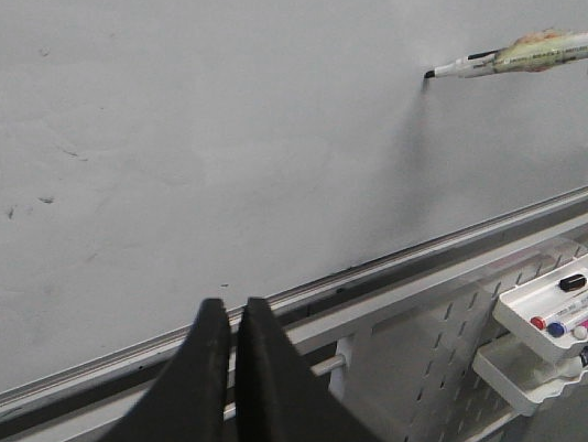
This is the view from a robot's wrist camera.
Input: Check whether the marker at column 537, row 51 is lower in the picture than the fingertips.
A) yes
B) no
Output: B) no
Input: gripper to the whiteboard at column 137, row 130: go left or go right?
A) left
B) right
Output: A) left
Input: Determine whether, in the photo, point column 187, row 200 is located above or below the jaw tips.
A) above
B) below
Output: A) above
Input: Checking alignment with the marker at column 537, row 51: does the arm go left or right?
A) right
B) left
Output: A) right
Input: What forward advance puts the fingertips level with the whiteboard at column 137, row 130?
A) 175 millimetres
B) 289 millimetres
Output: A) 175 millimetres
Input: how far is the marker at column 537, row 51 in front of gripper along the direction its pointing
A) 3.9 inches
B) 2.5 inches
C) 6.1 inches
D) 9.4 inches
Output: D) 9.4 inches
